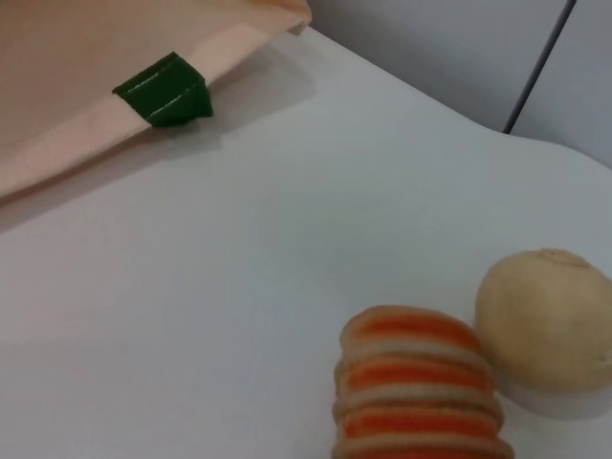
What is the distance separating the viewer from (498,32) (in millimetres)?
342

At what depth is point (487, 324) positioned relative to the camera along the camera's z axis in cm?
22.3

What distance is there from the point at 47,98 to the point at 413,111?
20.6 centimetres

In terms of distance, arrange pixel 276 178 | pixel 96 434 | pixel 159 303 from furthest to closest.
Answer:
pixel 276 178 → pixel 159 303 → pixel 96 434

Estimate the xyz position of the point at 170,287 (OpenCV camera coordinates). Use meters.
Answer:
(-0.061, 0.024, 0.250)

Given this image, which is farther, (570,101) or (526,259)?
(570,101)

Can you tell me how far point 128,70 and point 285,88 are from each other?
0.295ft

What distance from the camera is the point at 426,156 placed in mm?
326

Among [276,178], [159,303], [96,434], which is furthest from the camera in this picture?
[276,178]

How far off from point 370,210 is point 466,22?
0.145 m

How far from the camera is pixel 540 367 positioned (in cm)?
21.0

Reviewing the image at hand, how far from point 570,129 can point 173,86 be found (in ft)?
0.746

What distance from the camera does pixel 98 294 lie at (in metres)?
0.244

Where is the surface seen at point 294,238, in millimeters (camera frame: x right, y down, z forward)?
(-9, 4, 276)

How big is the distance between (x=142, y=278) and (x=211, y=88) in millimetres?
139

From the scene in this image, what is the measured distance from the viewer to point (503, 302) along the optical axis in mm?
216

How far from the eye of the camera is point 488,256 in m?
0.283

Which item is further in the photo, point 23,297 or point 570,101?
point 570,101

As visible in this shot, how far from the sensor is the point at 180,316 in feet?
0.792

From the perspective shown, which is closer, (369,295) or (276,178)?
(369,295)

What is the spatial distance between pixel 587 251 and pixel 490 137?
0.090 meters

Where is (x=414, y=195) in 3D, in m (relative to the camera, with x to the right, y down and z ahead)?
(0.054, -0.019, 0.304)

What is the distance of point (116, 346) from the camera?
0.230 m
